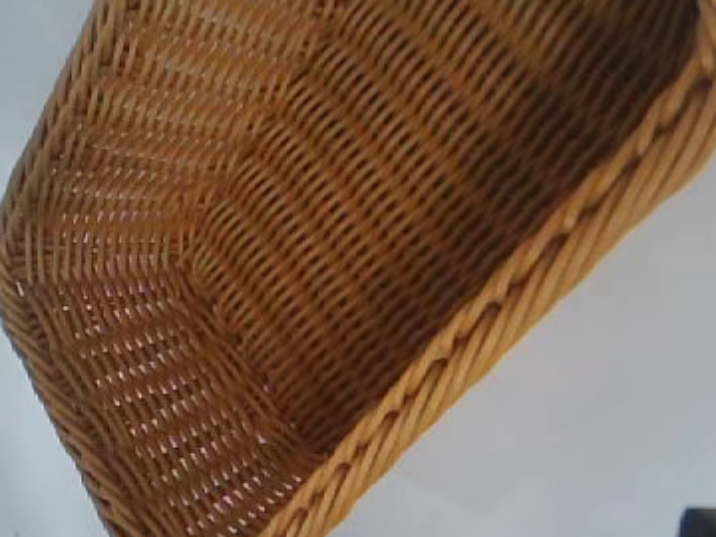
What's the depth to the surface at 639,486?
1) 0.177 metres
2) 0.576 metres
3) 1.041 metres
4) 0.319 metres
4

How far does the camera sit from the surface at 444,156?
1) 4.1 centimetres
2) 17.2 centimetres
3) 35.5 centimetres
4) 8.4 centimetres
3

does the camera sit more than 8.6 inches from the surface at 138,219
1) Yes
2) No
1

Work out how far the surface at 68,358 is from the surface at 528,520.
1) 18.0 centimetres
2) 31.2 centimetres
1

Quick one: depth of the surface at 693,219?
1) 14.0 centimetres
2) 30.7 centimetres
2

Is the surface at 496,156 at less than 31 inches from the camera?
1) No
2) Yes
2

